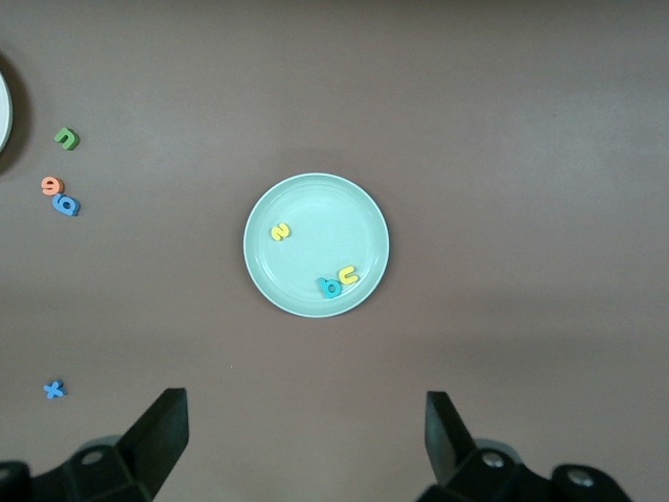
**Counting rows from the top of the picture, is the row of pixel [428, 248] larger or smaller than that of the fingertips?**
The row number is smaller for pixel [428, 248].

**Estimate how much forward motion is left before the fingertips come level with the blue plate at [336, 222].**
Looks like 413mm.

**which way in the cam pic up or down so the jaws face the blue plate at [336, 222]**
Up, toward the blue plate at [336, 222].

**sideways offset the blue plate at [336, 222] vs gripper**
Close to 13mm to the right.

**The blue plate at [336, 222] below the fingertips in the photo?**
No.

